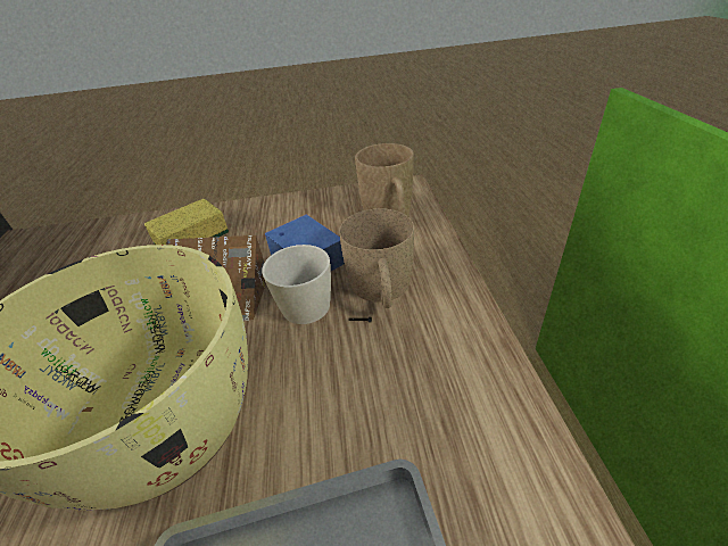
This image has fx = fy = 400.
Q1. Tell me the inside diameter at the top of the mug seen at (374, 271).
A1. ~8.7 centimeters

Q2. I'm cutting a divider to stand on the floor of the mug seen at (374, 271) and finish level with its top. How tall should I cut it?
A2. ~7.9 centimeters

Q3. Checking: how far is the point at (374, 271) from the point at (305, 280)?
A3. ~10.5 centimeters

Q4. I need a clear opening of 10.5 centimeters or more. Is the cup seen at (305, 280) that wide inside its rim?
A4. No

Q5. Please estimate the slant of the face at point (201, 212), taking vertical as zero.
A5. ~89°

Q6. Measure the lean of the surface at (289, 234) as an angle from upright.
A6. ~89°

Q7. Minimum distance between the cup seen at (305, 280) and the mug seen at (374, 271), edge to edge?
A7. ~1.9 centimeters

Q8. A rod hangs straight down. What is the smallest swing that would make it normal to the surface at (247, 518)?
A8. ~87°

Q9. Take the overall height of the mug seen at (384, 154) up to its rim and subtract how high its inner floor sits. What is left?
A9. ~10.6 centimeters

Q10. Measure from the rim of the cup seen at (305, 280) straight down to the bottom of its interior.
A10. ~6.3 centimeters

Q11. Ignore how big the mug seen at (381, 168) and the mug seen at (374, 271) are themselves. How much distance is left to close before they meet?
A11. ~4.6 centimeters

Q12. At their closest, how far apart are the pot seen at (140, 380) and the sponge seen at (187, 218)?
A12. ~17.7 centimeters

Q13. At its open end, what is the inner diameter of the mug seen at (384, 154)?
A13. ~7.7 centimeters

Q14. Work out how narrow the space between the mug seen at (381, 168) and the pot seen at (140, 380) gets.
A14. ~26.3 centimeters

